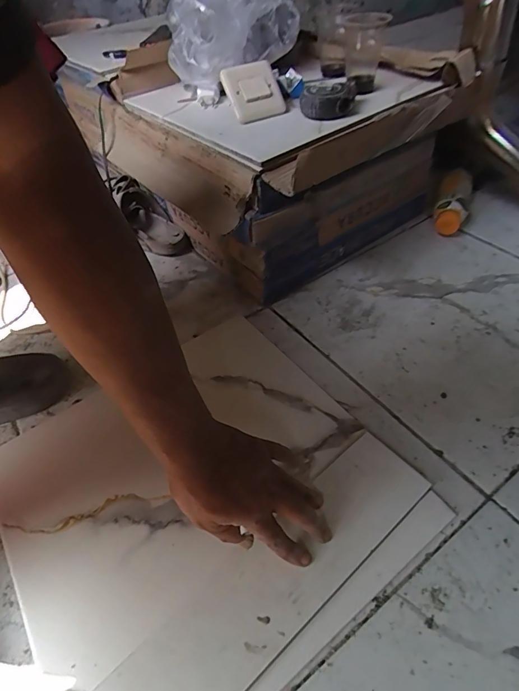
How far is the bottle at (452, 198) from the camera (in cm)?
79.0
